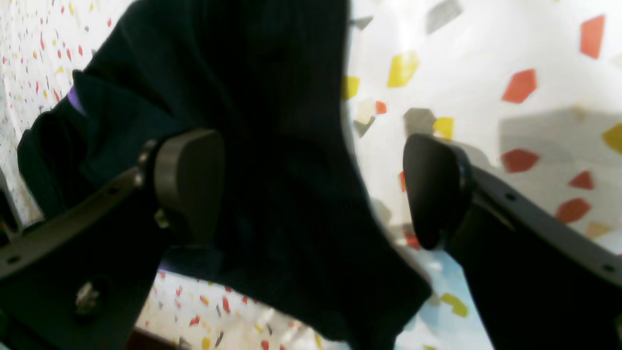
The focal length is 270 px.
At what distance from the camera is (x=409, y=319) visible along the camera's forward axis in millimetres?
120

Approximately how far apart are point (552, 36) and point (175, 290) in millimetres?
320

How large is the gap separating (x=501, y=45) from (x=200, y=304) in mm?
280

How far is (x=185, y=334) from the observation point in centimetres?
28.8

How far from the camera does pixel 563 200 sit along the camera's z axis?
0.085 meters

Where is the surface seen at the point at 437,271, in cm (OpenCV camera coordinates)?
(5.5, 4.2, 11.6)

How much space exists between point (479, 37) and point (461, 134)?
0.101 feet

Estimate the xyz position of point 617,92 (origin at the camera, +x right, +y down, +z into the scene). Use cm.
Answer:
(8.3, -2.2, 7.1)

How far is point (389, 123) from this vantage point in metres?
0.106

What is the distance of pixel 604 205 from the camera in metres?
0.080

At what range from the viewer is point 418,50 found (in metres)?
0.093

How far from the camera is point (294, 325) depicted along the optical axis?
18.2cm

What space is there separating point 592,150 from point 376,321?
95 mm

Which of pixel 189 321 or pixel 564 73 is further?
pixel 189 321

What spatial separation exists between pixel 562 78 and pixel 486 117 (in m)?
0.021

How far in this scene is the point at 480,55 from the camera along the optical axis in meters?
0.084

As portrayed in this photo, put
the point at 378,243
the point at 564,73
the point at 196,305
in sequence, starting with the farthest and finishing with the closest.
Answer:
the point at 196,305, the point at 378,243, the point at 564,73

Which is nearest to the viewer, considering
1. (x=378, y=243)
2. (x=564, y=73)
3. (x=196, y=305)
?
(x=564, y=73)

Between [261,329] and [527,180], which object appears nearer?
[527,180]

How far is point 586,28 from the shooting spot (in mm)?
70

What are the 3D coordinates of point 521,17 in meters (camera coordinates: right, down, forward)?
(0.061, -0.045, 0.076)

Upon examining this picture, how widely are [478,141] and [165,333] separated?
1.259ft
